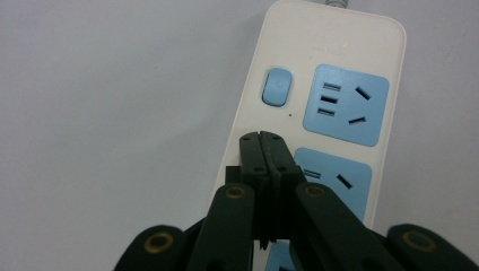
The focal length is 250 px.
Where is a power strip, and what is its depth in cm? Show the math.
Pixel: (333, 106)
Edges: (243, 90), (389, 125)
Span in the image = √((389 - 243)² + (125 - 90)²) = 150 px
Actual span ≈ 6.9 cm
Depth = focal length · actual span / span in the image = 250 · 6.9 / 150 = 11.5 cm
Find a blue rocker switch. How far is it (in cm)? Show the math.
Pixel: (277, 86)
Edges: (272, 105), (281, 69)
Span in the image = √((281 - 272)² + (105 - 69)²) = 37 px
Actual span ≈ 1.8 cm
Depth = focal length · actual span / span in the image = 250 · 1.8 / 37 = 12.2 cm
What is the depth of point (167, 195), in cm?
14.2
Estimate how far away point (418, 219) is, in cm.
13.0
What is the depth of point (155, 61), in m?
0.16
